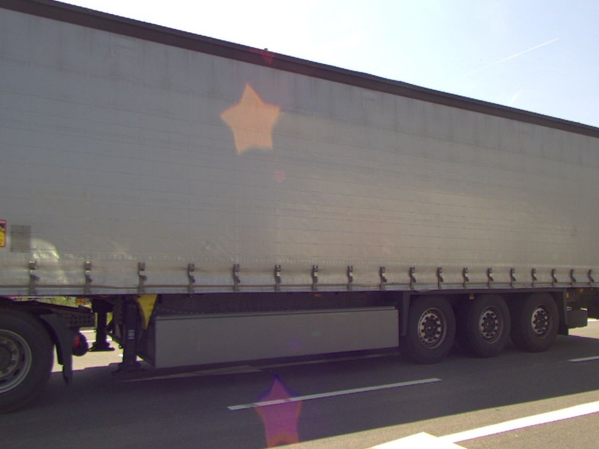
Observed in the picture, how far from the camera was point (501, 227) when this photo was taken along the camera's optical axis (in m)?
8.65

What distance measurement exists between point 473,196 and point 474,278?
1.26 meters

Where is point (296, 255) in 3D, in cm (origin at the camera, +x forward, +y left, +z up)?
(657, 4, -39)

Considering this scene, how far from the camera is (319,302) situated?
7075 millimetres

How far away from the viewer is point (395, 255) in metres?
7.43

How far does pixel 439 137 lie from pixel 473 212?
1.31 m

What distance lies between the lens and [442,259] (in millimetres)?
7967

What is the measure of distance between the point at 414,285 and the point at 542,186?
133 inches

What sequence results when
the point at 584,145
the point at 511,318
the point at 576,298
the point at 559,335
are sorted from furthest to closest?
the point at 576,298, the point at 584,145, the point at 559,335, the point at 511,318

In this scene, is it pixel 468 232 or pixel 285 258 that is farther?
pixel 468 232

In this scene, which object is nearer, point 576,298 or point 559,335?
point 559,335

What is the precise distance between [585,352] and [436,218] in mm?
3462

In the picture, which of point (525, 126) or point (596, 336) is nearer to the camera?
point (525, 126)

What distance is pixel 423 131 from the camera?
785cm

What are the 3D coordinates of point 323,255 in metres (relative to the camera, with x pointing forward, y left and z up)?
(6.78, -0.31, -0.40)

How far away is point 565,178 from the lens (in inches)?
377

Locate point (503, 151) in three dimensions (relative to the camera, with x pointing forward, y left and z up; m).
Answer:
(8.76, -3.38, 1.15)

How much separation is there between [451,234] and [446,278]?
66 cm

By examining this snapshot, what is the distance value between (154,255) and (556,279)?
725 cm

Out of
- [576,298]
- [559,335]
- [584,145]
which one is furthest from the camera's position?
[576,298]

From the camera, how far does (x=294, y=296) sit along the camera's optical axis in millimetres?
7118

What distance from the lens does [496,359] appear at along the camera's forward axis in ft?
25.8

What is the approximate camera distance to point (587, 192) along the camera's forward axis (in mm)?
9931
